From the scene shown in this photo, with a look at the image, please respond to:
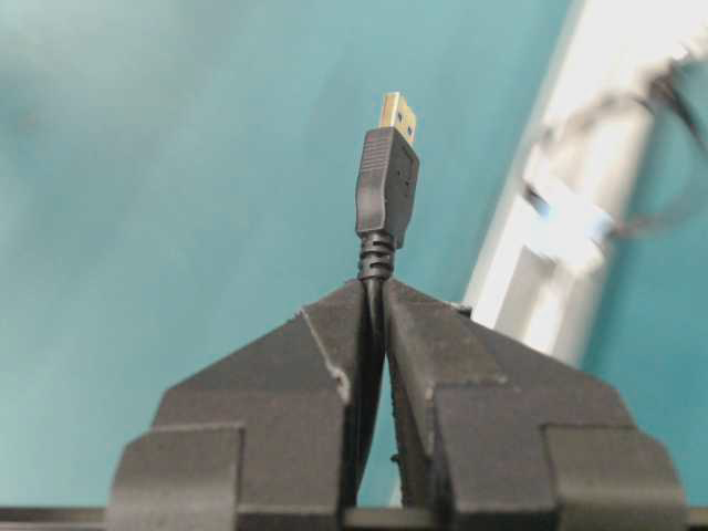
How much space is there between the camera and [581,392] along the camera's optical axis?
0.081 metres

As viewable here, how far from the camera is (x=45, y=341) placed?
20.7cm

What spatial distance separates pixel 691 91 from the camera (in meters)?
0.275

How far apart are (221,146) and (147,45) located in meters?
0.046

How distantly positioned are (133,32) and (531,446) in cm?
22.4

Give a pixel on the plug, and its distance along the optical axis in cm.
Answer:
(387, 183), 16.0 cm

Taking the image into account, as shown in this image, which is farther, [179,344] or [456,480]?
[179,344]

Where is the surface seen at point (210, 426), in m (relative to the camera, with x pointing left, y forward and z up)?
(0.014, 0.074, -0.016)

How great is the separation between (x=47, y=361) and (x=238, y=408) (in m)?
0.148

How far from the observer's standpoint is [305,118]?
247mm

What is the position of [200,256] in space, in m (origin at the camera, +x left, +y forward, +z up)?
(0.046, 0.224, 0.006)

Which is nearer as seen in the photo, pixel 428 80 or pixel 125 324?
pixel 125 324

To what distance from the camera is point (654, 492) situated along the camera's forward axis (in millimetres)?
67

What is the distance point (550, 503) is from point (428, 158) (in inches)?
7.59

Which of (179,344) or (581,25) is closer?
(179,344)

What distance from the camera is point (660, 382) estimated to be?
0.757 feet

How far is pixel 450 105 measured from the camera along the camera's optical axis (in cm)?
25.8

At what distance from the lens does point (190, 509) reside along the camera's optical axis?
6.5cm
